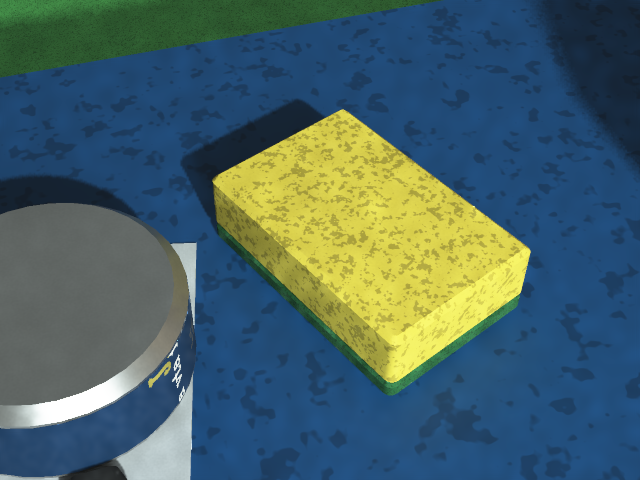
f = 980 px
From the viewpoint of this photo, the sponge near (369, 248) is 31.1 cm away.
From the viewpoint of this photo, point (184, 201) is 36.6 cm away.
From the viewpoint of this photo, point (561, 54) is 43.1 cm away.
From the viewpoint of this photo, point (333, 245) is 31.2 cm away.
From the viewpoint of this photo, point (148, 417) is 28.4 cm away.
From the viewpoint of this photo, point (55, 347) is 27.4 cm away.
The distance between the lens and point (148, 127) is 39.5 cm.
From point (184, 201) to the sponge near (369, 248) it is 8.8 cm.
